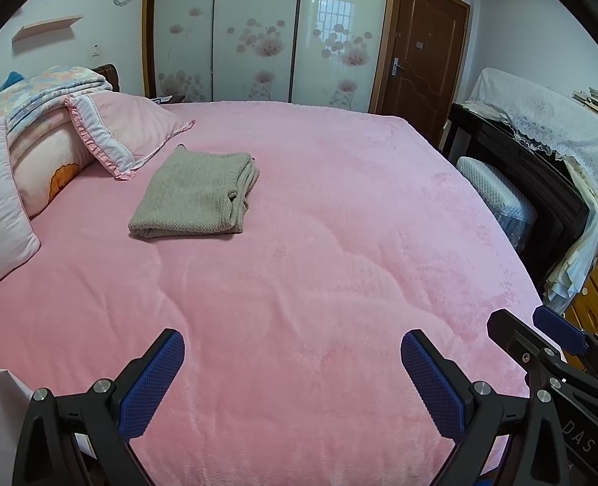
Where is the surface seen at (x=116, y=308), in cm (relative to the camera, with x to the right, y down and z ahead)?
(-29.1, 10.1, 32.5)

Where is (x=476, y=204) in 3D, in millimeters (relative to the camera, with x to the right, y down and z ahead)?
(557, -129, 667)

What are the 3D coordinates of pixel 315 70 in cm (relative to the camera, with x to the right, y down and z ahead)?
(14.3, -142.0, 177.6)

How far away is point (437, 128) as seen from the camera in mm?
2376

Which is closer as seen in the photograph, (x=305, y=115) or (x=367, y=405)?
(x=367, y=405)

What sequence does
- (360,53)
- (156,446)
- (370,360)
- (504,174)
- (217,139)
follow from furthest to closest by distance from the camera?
(360,53) > (504,174) > (217,139) > (370,360) > (156,446)

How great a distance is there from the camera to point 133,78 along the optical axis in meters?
1.490

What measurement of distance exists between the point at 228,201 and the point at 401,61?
2.603m

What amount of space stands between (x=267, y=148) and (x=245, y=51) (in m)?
1.588

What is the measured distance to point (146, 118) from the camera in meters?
0.844

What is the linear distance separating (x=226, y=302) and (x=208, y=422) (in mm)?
175

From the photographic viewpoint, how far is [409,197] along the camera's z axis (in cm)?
64.3

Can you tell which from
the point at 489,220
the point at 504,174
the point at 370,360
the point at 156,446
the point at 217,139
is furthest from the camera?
the point at 504,174

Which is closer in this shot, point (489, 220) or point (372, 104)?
point (489, 220)

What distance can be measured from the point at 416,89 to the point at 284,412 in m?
2.927

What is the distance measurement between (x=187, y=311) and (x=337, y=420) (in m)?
0.253

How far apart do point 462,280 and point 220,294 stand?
1.464 ft

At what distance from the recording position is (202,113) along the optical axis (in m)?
1.235

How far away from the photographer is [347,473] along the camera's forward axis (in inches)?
7.65

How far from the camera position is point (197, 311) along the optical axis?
342 mm

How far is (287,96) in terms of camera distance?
1.943 metres

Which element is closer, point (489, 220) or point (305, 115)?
point (489, 220)

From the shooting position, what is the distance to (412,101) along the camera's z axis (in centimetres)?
224.5
